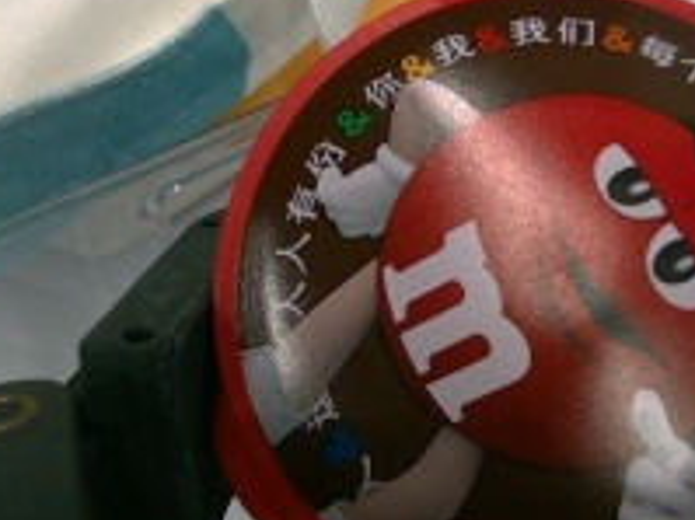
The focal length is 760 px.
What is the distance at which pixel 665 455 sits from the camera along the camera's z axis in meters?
0.068

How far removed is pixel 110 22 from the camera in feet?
0.503

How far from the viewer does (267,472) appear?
75 millimetres

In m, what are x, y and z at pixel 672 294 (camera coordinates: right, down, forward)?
(0.031, 0.003, 0.070)

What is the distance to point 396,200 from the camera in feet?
0.247

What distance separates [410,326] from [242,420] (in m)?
0.018

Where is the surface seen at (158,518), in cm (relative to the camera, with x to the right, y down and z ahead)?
(-1.7, 2.4, 7.6)

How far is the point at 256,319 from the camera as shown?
7.6cm

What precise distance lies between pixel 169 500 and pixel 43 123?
0.245 feet

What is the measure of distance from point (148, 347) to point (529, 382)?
3.4cm

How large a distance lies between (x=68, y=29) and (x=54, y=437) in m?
0.109

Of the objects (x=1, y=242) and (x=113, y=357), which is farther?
(x=1, y=242)

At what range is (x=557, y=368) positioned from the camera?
0.071m

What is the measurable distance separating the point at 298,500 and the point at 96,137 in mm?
84

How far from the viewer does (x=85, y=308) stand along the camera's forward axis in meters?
0.202

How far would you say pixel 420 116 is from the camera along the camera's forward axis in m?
0.076

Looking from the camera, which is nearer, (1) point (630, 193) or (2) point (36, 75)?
(1) point (630, 193)

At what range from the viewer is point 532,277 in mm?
72

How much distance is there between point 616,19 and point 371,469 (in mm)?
51

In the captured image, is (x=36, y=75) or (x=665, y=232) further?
(x=36, y=75)

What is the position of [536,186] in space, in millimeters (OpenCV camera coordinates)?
(19, -7, 73)
